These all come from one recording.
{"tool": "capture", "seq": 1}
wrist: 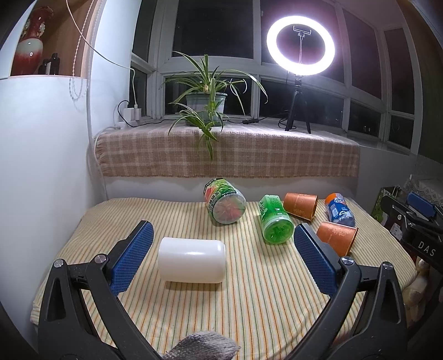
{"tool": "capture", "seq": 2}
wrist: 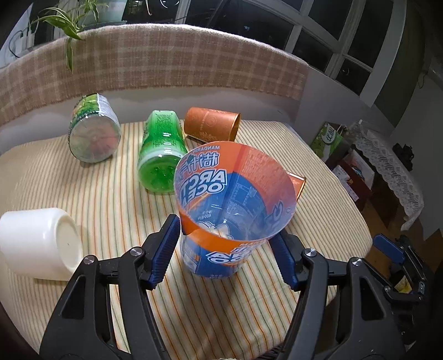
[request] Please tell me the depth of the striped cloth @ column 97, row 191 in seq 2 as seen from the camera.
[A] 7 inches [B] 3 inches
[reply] A
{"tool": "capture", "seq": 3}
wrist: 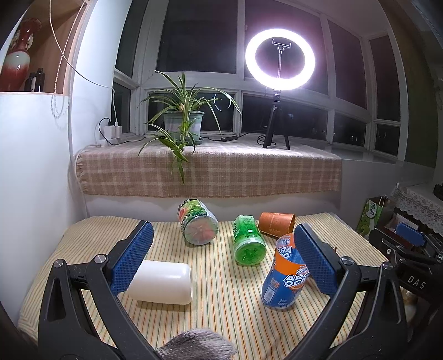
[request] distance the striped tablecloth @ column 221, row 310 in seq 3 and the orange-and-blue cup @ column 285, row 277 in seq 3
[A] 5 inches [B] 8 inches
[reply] A
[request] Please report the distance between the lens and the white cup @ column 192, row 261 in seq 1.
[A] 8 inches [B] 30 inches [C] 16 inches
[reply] A
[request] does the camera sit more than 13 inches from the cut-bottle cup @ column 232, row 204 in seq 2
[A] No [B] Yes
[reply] A
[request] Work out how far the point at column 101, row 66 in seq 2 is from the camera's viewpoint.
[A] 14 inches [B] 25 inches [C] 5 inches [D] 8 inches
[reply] D
